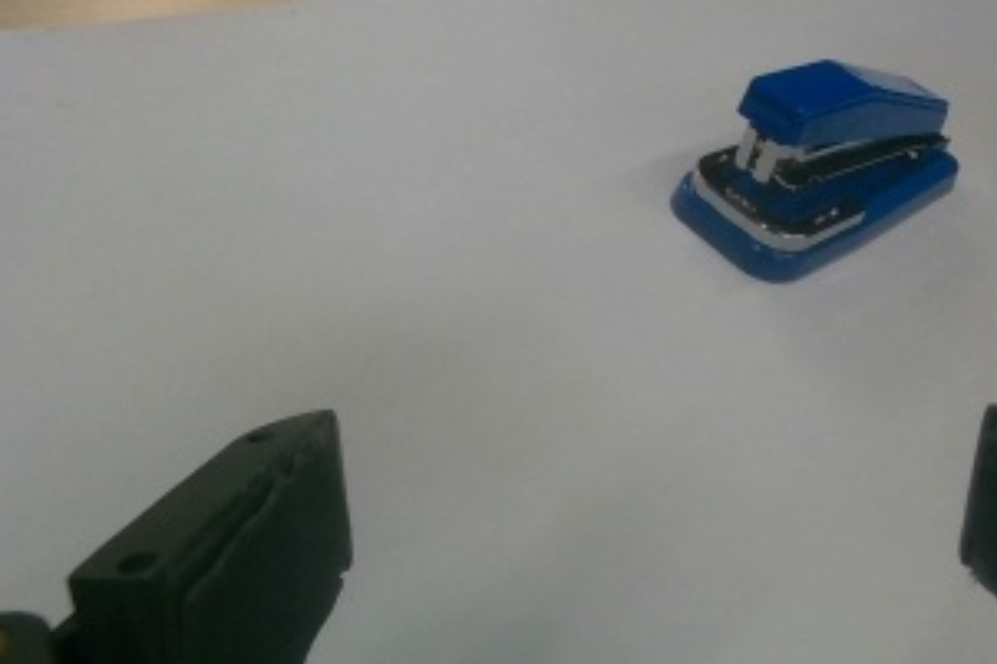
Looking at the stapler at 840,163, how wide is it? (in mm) around 99mm
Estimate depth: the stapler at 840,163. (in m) around 0.257m
